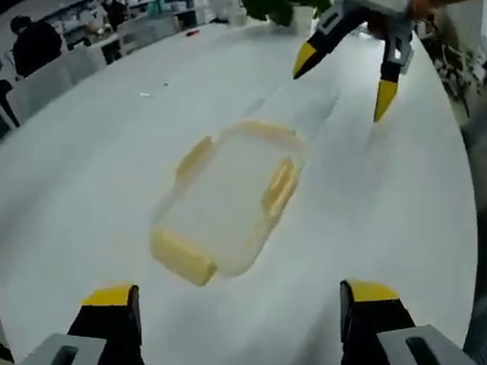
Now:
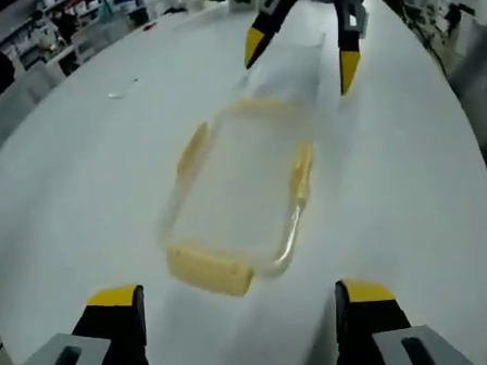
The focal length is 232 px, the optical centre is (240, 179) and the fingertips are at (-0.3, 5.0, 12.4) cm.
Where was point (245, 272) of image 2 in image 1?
[206, 265]
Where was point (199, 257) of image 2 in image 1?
[176, 245]
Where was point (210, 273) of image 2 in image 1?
[180, 260]
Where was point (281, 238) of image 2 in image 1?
[245, 245]
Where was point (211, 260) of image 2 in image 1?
[185, 249]
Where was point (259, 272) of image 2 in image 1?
[221, 268]
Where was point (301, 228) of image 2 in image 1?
[266, 241]
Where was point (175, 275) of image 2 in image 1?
[154, 257]
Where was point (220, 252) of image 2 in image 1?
[193, 245]
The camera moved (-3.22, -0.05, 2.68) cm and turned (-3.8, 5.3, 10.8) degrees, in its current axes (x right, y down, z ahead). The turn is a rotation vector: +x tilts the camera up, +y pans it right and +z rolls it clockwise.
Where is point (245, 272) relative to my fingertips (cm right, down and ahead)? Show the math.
Match in image 1: (206, 265)
Lens distortion: small
With the camera's turn undone = (206, 265) rotated by (3.8, -5.3, -10.8) degrees = (200, 256)
Parallax in x = 200 - 245 = -45 px
Pixels from centre = 200 - 240 = -40 px
Depth = (focal length · move right - pixels from centre · move ahead) / parallax = (232 · (-3.22) - (-40) · 2.68) / (-45) = (-747.04 - (-107.2)) / (-45) = -639.84 / (-45) = 14.2 cm
Right of the camera ≈ 0.3 cm
Down from the camera ≈ 6.0 cm
From the fingertips = (right, down, depth) - fingertips = (0.3, 6.0, 14.2) - (-0.3, 5.0, 12.4) = (0.6, 1.0, 1.8) cm
If I closed now, would that point be between the fingertips? no
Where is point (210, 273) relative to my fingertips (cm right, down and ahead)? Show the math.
Match in image 1: (180, 260)
Lens distortion: small
With the camera's turn undone = (180, 260) rotated by (3.8, -5.3, -10.8) degrees = (173, 257)
Parallax in x = 173 - 210 = -37 px
Pixels from centre = 173 - 240 = -67 px
Depth = (focal length · move right - pixels from centre · move ahead) / parallax = (232 · (-3.22) - (-67) · 2.68) / (-37) = (-747.04 - (-179.56)) / (-37) = -567.48 / (-37) = 15.3 cm
Right of the camera ≈ -2.1 cm
Down from the camera ≈ 6.6 cm
From the fingertips = (right, down, depth) - fingertips = (-2.1, 6.6, 15.3) - (-0.3, 5.0, 12.4) = (-1.8, 1.6, 2.9) cm
If I closed now, would that point be between the fingertips? no
